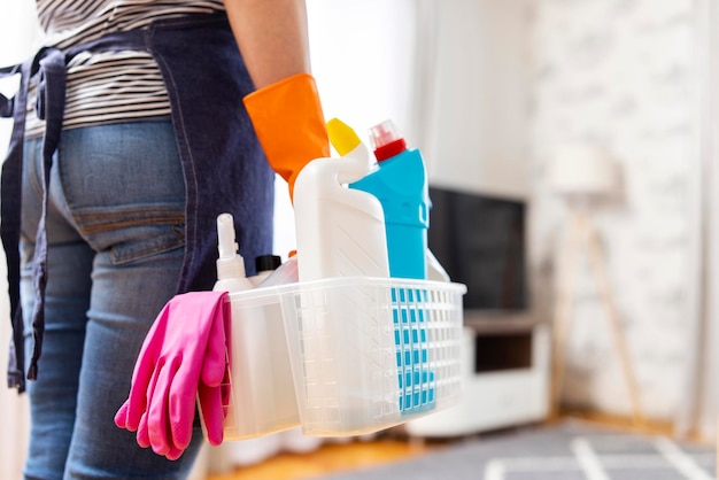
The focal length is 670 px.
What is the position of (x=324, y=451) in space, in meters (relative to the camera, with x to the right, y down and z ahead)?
(-0.13, 0.79, 2.52)

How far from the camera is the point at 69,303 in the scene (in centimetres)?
74

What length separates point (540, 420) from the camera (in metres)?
3.12

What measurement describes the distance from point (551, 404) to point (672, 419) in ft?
1.79

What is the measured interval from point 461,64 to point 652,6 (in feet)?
3.21

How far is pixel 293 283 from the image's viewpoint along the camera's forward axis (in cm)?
61

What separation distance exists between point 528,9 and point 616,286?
1682 millimetres

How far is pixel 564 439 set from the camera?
2791mm

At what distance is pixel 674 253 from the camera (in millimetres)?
3199

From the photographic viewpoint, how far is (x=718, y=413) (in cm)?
276

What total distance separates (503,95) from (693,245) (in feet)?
4.32

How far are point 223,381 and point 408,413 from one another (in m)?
0.17

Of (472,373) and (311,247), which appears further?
(472,373)

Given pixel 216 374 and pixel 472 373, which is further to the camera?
pixel 472 373

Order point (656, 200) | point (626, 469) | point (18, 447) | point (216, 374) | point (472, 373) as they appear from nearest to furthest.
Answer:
point (216, 374), point (18, 447), point (626, 469), point (472, 373), point (656, 200)

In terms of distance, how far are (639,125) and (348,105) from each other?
164 centimetres

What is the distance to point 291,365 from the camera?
591 mm

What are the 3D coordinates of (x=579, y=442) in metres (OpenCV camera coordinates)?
(0.89, 0.82, 2.71)

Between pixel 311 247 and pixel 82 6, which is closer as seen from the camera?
pixel 311 247

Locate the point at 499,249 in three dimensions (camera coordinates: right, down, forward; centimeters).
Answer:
(71, 5, 343)

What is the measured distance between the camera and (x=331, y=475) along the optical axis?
2.15 m

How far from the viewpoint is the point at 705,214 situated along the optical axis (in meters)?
3.03

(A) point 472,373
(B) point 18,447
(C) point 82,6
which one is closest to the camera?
(C) point 82,6
